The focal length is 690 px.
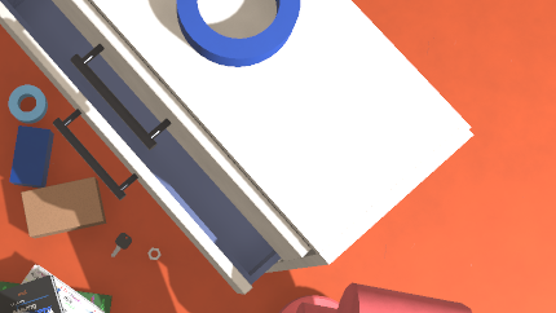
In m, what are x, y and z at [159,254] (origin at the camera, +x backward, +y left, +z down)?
(-1.116, 0.195, 0.161)

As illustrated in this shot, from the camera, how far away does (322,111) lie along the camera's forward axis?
0.656 m

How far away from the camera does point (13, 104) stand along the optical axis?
1119 mm

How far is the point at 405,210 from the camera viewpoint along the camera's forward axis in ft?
3.931

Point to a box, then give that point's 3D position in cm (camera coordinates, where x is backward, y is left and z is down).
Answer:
(64,207), at (-107.2, 34.4, 8.1)

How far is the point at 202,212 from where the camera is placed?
876 millimetres

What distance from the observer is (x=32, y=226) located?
105.9cm

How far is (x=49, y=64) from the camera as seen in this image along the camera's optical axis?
0.773 m

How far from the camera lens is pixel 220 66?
0.651m

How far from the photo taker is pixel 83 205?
107.7 cm

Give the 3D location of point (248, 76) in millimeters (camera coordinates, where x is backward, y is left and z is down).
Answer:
(-653, 28, -74)
